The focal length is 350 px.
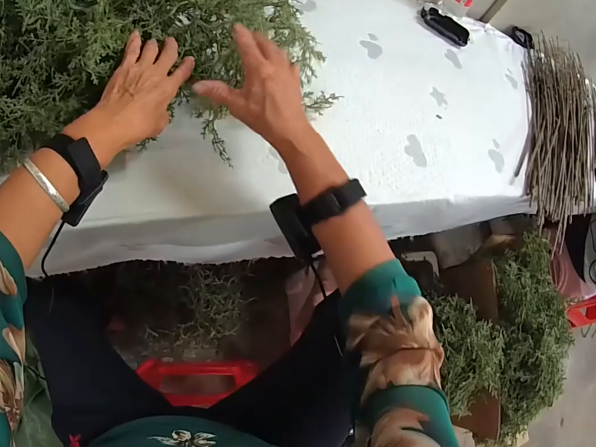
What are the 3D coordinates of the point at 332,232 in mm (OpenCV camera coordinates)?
(34, 8, 343)

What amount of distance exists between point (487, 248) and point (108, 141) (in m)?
0.89

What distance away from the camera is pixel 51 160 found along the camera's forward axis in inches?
9.62

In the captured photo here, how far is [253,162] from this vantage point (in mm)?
450

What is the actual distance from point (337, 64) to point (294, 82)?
0.683 ft

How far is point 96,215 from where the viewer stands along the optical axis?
0.38m

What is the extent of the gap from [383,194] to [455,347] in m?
0.42

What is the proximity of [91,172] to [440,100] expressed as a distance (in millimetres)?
574

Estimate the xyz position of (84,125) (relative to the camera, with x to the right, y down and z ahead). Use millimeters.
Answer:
(-196, -97, 276)

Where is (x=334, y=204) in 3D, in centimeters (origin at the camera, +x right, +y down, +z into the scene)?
(3.5, -1.8, 33.1)

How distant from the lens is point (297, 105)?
1.168 feet

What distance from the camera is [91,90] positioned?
0.33 m

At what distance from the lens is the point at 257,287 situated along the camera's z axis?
1014 millimetres

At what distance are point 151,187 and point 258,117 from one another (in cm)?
17.5

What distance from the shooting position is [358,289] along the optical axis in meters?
0.32

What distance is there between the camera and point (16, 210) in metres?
0.21

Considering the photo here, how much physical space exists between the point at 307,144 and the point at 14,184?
0.27 meters

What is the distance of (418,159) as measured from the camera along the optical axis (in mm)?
521
